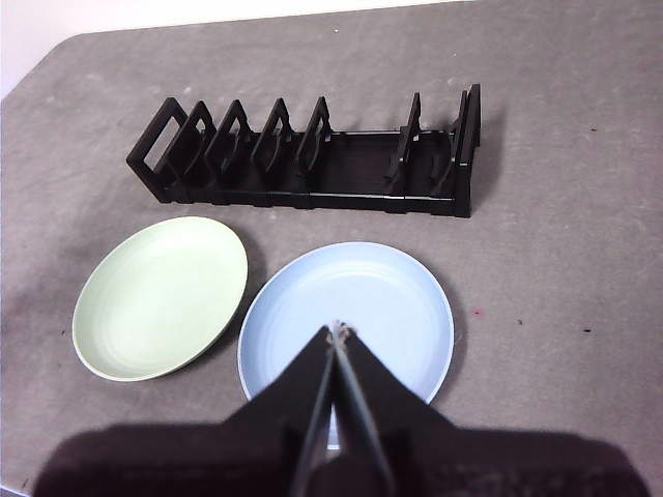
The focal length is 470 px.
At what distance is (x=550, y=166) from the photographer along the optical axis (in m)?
0.505

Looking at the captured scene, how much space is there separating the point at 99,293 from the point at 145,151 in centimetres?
18.1

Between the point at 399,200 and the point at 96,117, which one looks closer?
the point at 399,200

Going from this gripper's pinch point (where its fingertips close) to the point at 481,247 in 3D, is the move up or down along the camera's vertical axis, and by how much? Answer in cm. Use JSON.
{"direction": "up", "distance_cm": 2.5}

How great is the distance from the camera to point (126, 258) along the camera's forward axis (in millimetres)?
553

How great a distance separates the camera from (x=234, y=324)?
1.602 ft

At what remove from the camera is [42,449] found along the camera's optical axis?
0.455m

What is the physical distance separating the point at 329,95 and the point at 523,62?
0.856ft

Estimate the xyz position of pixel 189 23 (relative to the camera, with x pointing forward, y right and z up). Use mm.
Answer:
(902, -290, 431)

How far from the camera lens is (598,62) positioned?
0.576 m

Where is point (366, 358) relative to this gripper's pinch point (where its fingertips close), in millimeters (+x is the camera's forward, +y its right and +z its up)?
(-26, 6, 0)

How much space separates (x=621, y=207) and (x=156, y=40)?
83.7 centimetres

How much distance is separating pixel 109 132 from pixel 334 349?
2.508 ft

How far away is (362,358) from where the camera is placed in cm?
10.8

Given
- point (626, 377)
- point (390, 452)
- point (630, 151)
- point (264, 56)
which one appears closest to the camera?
point (390, 452)

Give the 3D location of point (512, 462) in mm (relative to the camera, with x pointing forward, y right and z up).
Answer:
(54, 20, -25)

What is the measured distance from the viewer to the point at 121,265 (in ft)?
1.804

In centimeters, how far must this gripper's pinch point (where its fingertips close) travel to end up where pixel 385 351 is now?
30.8

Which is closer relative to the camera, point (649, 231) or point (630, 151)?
point (649, 231)

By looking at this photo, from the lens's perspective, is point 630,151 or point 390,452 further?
point 630,151

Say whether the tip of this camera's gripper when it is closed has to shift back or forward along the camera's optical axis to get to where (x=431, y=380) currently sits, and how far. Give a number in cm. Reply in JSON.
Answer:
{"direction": "forward", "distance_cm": 26.5}

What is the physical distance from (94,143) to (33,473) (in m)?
0.493

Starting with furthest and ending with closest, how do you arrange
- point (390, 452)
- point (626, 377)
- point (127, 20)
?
point (127, 20), point (626, 377), point (390, 452)

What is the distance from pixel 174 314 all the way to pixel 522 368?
35.5cm

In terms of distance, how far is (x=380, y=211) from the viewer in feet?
1.734

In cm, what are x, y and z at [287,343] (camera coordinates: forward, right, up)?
(46.1, -5.2, -9.5)

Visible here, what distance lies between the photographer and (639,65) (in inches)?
21.91
